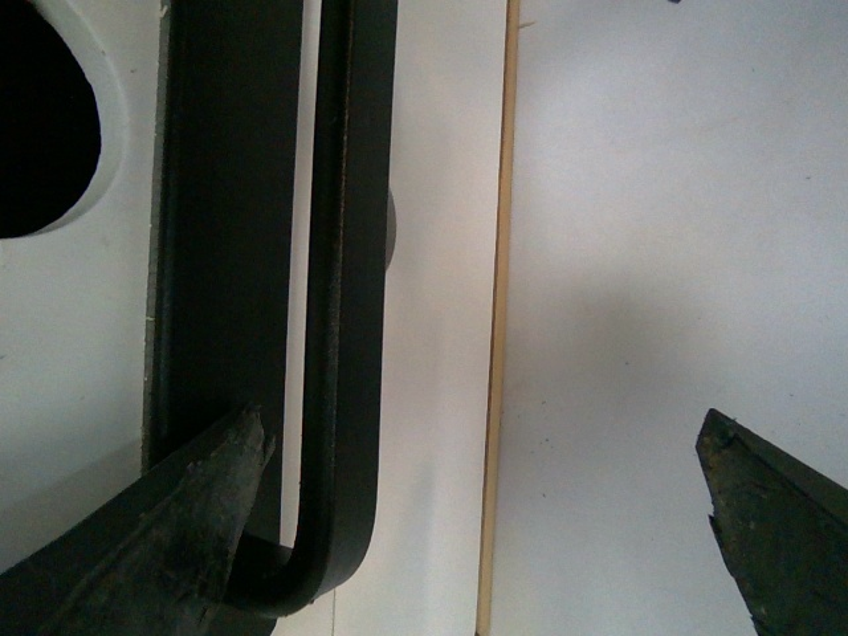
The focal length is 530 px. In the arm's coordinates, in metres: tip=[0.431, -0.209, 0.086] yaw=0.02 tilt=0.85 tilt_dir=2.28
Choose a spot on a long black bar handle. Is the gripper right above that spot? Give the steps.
Long black bar handle: at (351, 265)
Where the gripper would land: (635, 408)
Error right in the picture ≈ -0.004 m
Error up in the picture ≈ 0.028 m
Picture right, in the arm's axes = (cos(yaw), sin(yaw)) = (cos(0.02), sin(0.02)) = (1.000, 0.020)
Picture up, in the arm's axes = (-sin(yaw), cos(yaw)) = (-0.020, 1.000)
Move = error right × picture right + error up × picture up = -0.004 × (1.000, 0.020) + 0.028 × (-0.020, 1.000) = (-0.005, 0.028) m
Target = tip + move = (0.431, -0.209) + (-0.005, 0.028) = (0.426, -0.181) m
Distance to move = √((-0.005)² + 0.028²) = 0.028 m
Lined up (within 0.02 m)? 0.028 ≥ 0.02, so no
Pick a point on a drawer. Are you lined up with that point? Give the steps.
Drawer: at (80, 333)
Where the gripper would land: (635, 408)
Error right in the picture ≈ -0.039 m
Error up in the picture ≈ 0.017 m
Picture right, in the arm's axes = (cos(yaw), sin(yaw)) = (cos(0.02), sin(0.02)) = (1.000, 0.020)
Picture up, in the arm's axes = (-sin(yaw), cos(yaw)) = (-0.020, 1.000)
Move = error right × picture right + error up × picture up = -0.039 × (1.000, 0.020) + 0.017 × (-0.020, 1.000) = (-0.039, 0.016) m
Target = tip + move = (0.431, -0.209) + (-0.039, 0.016) = (0.392, -0.193) m
Distance to move = √((-0.039)² + 0.016²) = 0.042 m
Lined up (within 0.02 m)? 0.042 ≥ 0.02, so no
